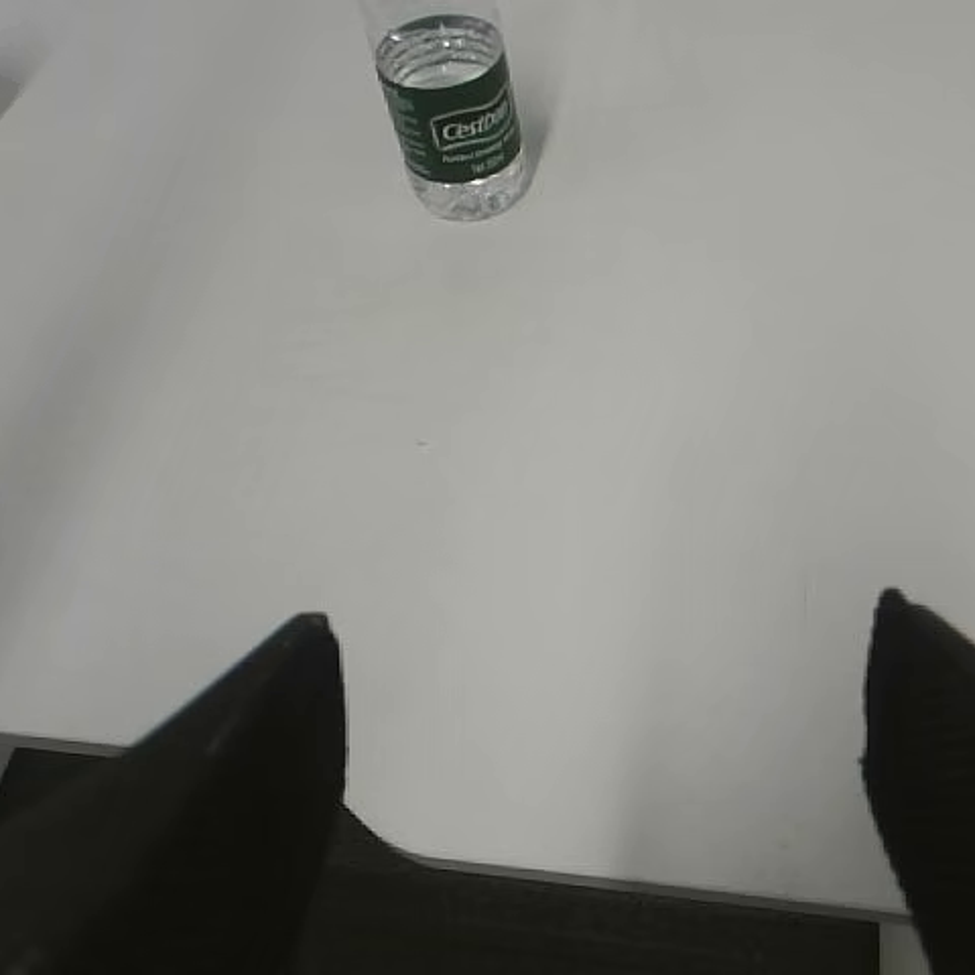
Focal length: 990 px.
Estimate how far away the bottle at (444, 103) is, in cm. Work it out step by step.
True size ≈ 5.9 cm
Edges: (391, 118), (513, 85)
Apparent size = √((513 - 391)² + (118 - 85)²) = 126 px
Depth = focal length × true size / apparent size = 990 × 5.9 / 126 = 46.4 cm
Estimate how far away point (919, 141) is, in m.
0.507
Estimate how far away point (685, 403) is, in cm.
42.1
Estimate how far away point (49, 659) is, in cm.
37.1
